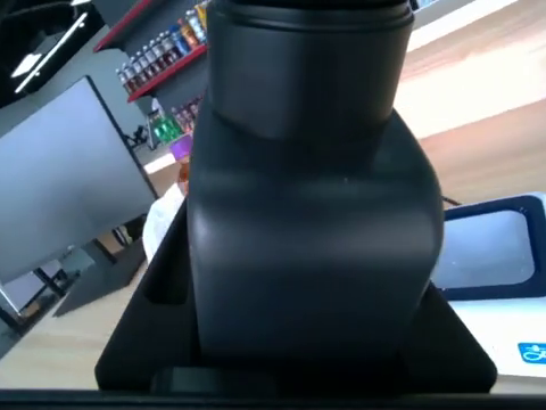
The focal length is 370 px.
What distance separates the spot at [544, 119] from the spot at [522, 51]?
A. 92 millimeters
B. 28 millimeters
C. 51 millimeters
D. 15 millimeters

A

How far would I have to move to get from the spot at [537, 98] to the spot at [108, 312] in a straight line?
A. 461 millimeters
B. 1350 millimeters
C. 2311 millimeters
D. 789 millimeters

D

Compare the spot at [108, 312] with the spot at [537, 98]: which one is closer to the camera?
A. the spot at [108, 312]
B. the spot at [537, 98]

B

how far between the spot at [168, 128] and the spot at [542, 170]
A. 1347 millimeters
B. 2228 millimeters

B

